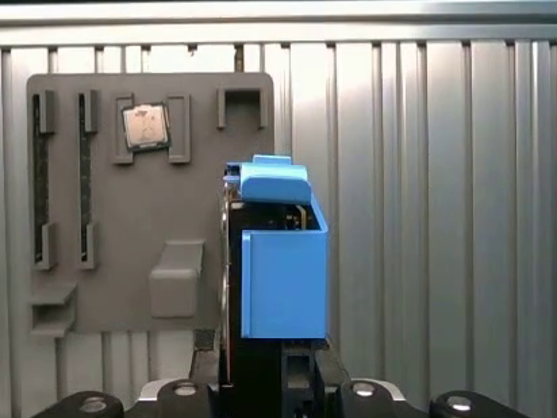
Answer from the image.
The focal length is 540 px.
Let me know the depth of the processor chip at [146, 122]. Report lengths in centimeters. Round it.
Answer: 44 cm
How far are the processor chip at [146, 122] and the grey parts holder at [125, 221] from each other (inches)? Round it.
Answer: 3 in
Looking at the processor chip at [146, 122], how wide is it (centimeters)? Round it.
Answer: 4 cm
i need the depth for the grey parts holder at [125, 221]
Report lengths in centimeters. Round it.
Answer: 45 cm
